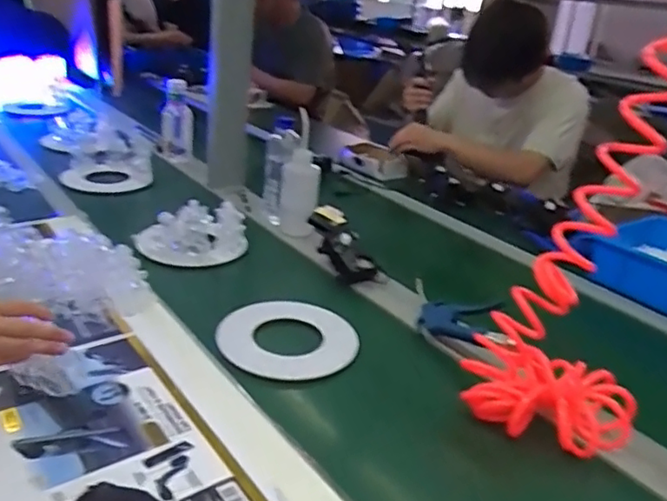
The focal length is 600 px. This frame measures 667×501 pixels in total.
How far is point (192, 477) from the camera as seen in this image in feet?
1.999

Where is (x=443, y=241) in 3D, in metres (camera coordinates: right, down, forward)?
(0.268, -0.022, 1.477)

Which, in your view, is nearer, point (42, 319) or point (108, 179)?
point (42, 319)

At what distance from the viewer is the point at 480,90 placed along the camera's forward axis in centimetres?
178.6

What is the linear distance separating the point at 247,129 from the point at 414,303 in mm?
916

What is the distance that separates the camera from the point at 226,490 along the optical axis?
1.965ft

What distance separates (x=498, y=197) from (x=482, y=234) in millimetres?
108

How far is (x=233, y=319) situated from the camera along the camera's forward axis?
2.909ft

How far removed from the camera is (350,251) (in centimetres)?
104.5

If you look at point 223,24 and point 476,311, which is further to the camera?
point 223,24

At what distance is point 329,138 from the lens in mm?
2492

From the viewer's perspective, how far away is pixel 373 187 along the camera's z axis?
5.045 feet

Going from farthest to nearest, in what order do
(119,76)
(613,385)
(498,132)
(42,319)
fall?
(119,76)
(498,132)
(613,385)
(42,319)

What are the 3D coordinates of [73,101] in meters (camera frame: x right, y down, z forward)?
(-0.989, -0.566, 2.299)

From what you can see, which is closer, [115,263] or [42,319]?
[42,319]

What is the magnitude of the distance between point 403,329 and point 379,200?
0.637m

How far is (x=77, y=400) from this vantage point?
0.700m

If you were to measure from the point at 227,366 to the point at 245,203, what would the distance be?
1.934ft

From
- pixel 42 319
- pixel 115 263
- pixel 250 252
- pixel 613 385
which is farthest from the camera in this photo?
pixel 250 252

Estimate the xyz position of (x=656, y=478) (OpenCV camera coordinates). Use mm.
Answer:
(398, 281, 747)

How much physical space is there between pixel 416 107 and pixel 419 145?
15.8cm

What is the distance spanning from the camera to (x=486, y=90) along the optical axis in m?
1.776

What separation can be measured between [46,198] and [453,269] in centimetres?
95.7
